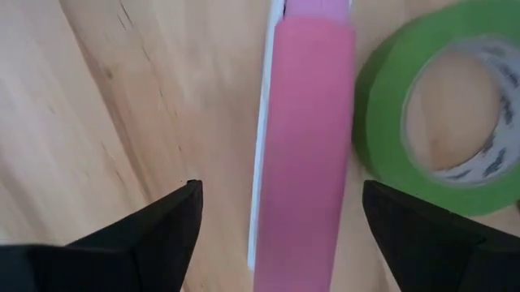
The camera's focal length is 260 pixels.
When swapping the pink stapler @ (307, 83) and the green tape roll @ (472, 189), which object travels toward the left of the frame: the green tape roll @ (472, 189) or the pink stapler @ (307, 83)?
the green tape roll
If the green tape roll @ (472, 189) tows the pink stapler @ (307, 83) behind it, which way is the pair heading in the image, left or right?
right
